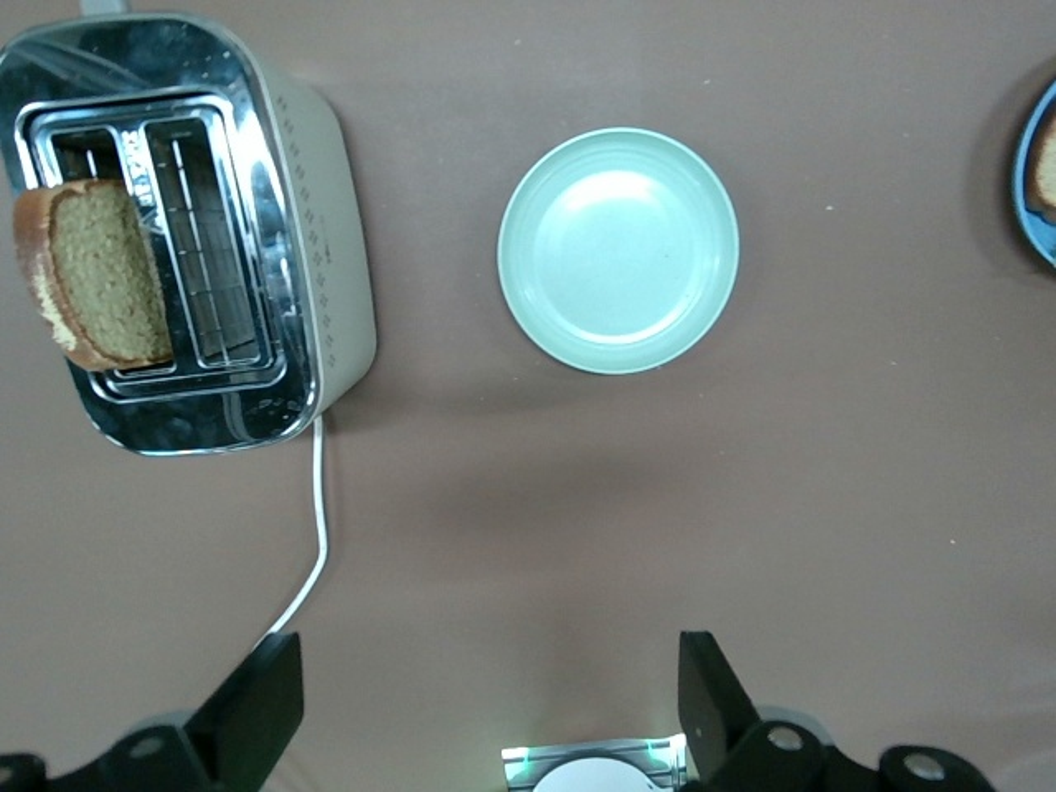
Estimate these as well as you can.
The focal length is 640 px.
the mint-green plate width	0.199 m
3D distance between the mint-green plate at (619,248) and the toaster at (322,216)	0.245 m
